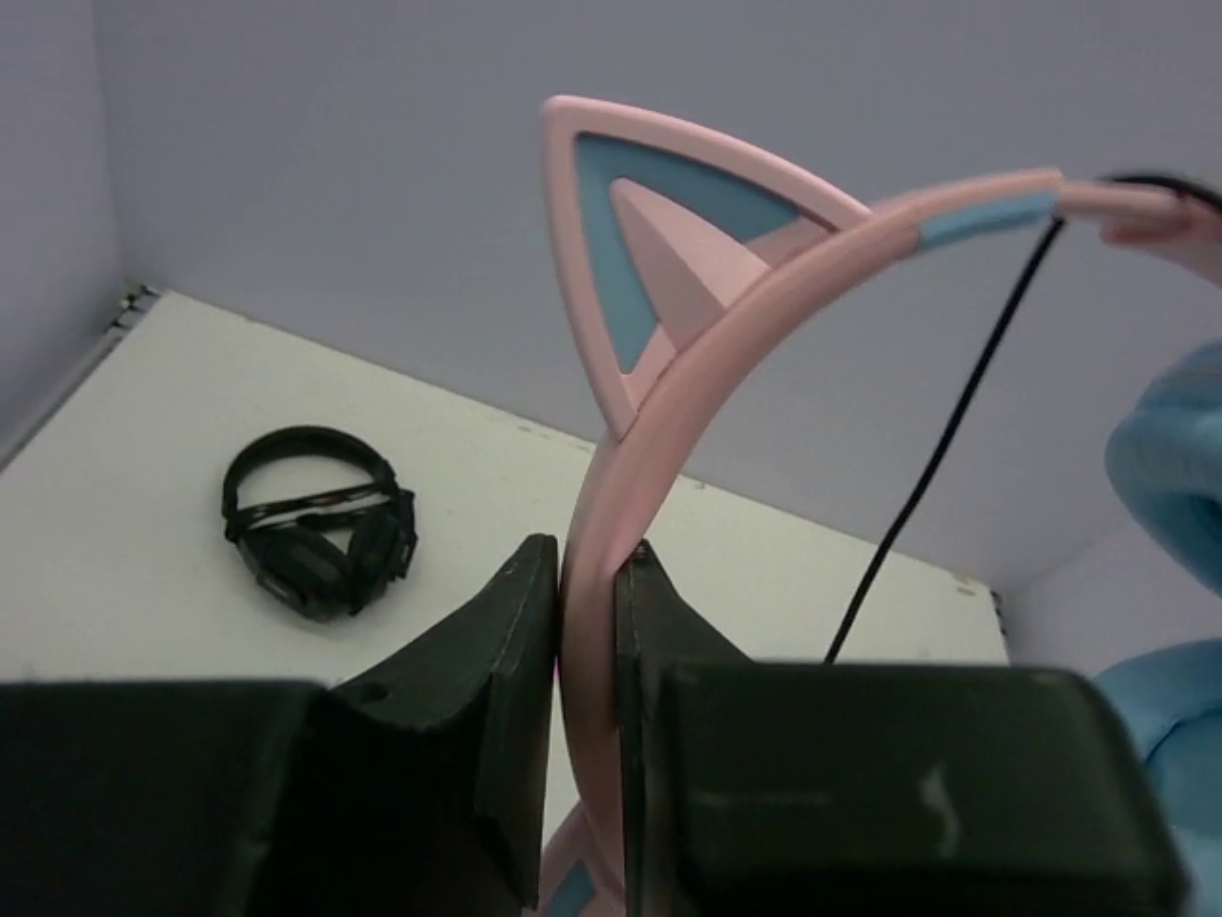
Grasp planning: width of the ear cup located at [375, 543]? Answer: 41 mm
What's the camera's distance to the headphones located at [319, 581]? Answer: 610 mm
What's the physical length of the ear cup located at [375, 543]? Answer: 83 mm
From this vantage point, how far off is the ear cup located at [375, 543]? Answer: 639 mm
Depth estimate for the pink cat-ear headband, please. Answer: 104 mm
